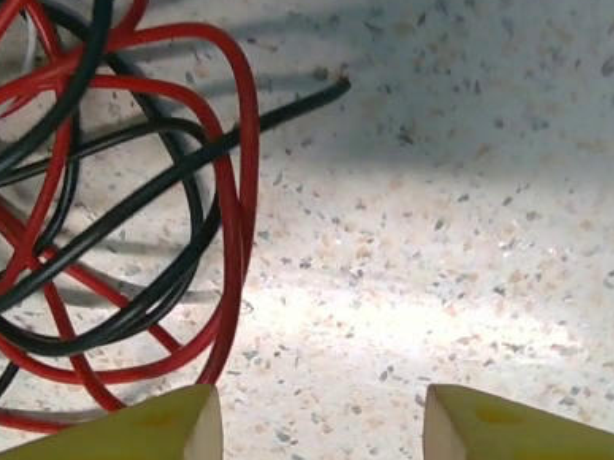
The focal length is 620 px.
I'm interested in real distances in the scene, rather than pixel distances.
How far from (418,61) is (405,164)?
0.024m

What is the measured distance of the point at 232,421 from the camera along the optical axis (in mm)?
173

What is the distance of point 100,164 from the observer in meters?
0.154

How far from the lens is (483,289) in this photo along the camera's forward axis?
15.0 centimetres

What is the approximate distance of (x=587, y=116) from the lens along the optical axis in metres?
0.134

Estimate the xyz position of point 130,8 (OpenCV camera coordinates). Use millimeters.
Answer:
(-40, -50, 137)

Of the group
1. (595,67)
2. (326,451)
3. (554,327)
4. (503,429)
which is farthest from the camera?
(326,451)

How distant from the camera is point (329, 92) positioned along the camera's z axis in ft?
0.454

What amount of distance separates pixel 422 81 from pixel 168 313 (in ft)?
0.285

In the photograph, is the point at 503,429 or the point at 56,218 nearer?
the point at 503,429

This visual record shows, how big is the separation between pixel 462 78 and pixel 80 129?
9.2 centimetres

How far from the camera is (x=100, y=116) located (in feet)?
0.492

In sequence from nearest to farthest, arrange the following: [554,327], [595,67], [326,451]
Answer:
[595,67] < [554,327] < [326,451]

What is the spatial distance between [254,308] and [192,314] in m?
0.017

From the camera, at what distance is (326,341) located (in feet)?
0.528

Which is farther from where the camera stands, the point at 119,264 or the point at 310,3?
the point at 119,264

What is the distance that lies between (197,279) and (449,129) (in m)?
0.073

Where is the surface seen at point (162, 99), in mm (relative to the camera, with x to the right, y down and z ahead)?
(-34, -31, 146)

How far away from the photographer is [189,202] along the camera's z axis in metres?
0.152

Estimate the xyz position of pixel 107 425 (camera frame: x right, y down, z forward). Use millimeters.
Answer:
(-25, 24, 78)

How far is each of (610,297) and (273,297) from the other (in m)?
0.081

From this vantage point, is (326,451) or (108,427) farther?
(326,451)

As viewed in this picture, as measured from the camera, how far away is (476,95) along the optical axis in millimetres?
136
